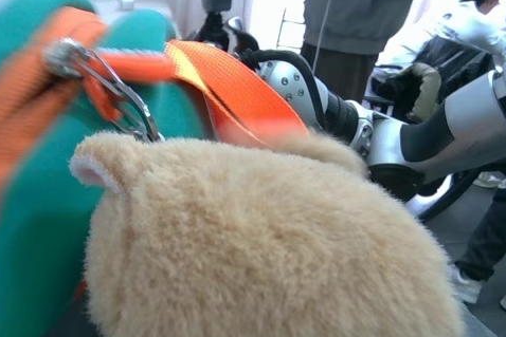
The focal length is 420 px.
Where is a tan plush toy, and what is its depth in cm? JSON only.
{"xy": [274, 312], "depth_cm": 5.7}
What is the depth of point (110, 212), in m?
0.067
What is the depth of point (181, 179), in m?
0.066
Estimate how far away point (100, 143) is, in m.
0.072
